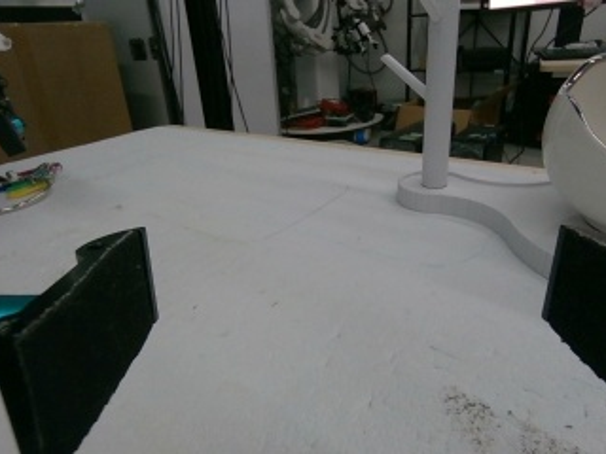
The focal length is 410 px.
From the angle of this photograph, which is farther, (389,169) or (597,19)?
(597,19)

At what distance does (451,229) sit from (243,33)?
245.0cm

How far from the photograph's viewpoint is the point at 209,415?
16.1 cm

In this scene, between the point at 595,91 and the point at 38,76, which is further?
the point at 38,76

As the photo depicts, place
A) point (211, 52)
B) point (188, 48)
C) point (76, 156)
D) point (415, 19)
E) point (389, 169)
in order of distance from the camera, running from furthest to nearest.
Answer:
point (415, 19) → point (188, 48) → point (211, 52) → point (76, 156) → point (389, 169)

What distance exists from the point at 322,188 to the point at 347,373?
0.744ft

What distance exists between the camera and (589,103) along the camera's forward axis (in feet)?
0.83

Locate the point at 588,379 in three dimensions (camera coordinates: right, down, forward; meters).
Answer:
(0.112, 0.060, 0.160)

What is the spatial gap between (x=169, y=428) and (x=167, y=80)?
1413 millimetres

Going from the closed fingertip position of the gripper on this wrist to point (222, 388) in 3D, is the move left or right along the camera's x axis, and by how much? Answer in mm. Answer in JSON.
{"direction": "left", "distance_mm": 43}

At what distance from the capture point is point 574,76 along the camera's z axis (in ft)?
0.82

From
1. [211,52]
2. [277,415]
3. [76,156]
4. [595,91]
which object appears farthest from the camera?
[211,52]

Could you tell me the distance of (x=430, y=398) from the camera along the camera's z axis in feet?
0.52

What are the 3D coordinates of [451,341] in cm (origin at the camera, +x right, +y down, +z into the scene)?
(6.7, 5.2, 18.6)

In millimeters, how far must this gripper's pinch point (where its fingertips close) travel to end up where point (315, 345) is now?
93

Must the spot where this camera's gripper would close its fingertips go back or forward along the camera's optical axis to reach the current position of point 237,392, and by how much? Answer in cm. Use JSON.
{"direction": "forward", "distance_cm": 5.8}

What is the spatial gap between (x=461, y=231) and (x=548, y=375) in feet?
0.43

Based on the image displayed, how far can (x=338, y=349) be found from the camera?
0.616 feet

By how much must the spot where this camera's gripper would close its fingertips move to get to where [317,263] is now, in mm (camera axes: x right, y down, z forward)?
(0, 17, 144)

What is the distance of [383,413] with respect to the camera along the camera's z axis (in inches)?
6.09

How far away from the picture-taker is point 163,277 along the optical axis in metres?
0.26

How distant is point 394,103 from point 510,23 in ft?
3.10

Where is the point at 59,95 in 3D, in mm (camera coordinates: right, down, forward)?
(-1025, -555, 1727)

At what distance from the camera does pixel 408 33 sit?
10.329 ft

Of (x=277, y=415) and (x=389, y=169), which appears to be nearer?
(x=277, y=415)

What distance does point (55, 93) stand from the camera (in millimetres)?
1718

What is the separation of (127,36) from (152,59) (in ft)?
0.62
